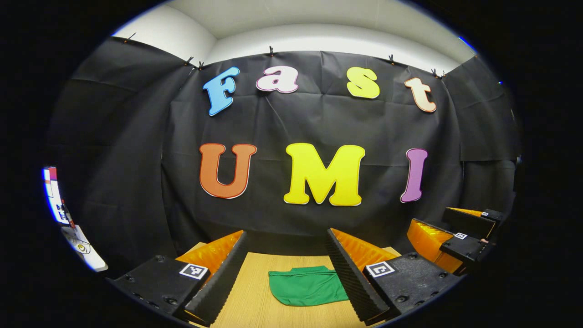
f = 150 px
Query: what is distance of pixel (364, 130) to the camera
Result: 0.564 metres.
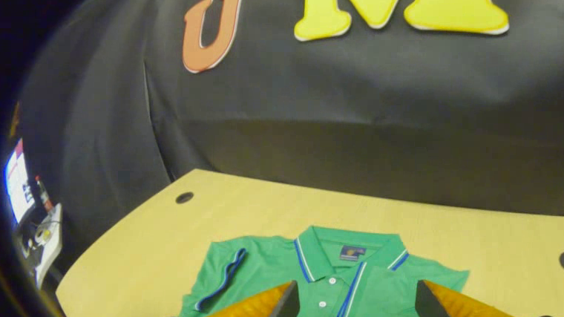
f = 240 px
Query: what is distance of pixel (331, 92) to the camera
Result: 0.404 metres.
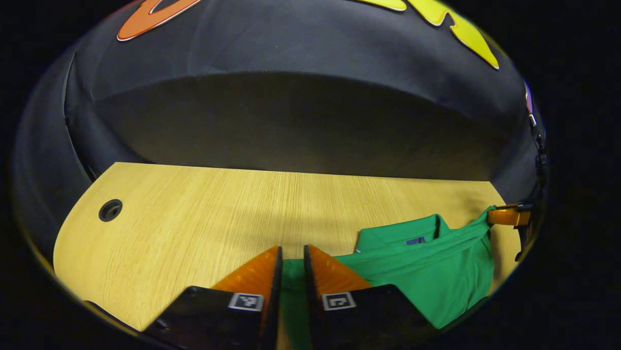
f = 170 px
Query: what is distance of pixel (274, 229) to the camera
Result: 0.172 metres.
